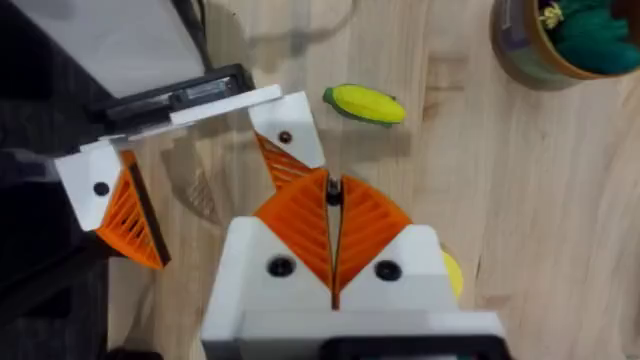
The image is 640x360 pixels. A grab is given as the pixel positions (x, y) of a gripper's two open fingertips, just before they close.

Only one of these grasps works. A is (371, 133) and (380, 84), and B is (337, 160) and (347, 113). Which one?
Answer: A

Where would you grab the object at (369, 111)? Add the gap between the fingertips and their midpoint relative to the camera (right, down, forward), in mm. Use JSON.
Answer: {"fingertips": [[357, 127], [368, 80]], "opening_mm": 55, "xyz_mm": [44, -80, 418]}

